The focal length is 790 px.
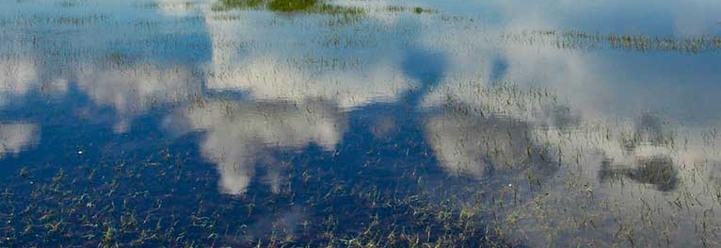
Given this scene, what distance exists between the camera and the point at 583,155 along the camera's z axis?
13268mm

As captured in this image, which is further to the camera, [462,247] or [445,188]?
[445,188]

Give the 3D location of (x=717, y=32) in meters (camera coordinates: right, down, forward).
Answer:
(13.51, -3.45, 29.24)

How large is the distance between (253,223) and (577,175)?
16.8 feet

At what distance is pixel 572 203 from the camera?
432 inches

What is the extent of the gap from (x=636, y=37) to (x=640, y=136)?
48.8 ft

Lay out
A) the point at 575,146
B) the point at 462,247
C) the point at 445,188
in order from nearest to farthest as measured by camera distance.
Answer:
the point at 462,247
the point at 445,188
the point at 575,146

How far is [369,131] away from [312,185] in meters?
3.30

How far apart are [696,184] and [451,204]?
382 centimetres

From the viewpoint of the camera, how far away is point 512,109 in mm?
16676

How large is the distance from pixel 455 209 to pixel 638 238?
2.43 metres

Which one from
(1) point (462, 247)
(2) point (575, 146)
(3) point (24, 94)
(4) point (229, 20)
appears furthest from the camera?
(4) point (229, 20)

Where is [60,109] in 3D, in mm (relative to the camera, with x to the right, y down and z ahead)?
(-6322, -306, 16913)

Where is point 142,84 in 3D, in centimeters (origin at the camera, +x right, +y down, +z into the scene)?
(-536, -98, 1965)

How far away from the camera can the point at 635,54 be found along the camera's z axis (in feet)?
79.7

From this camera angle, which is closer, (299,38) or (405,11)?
(299,38)

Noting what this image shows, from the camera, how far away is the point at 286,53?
957 inches

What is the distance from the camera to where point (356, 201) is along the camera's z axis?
11.2 m

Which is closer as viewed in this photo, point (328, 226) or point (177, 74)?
point (328, 226)

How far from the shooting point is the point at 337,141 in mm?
14237

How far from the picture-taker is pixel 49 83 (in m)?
19.8

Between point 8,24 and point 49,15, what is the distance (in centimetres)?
385

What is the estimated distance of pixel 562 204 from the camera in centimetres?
1093
